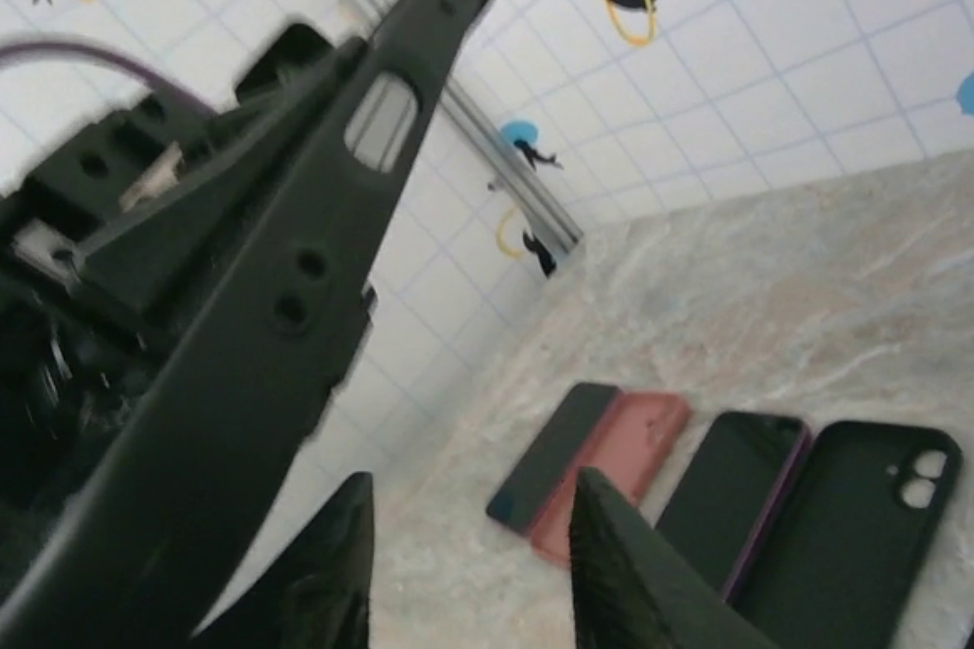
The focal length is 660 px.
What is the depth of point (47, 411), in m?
0.217
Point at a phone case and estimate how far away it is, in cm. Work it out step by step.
Position in the image: (832, 576)
Opposite edges: (785, 505), (918, 571)
Span in pixels = √((918 − 785)² + (571 − 505)²) = 148 px
True span ≈ 7.1 cm
Distance = focal length × true span ÷ span in pixels = 660 × 7.1 ÷ 148 = 31.7 cm
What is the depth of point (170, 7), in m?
0.755
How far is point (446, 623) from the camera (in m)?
0.493
